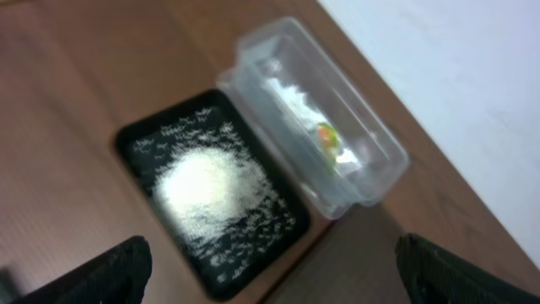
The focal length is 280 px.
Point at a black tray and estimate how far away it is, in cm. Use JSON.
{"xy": [225, 274], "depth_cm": 38.5}
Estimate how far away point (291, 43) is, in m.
0.497
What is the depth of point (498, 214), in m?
0.623
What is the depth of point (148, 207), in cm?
38.5
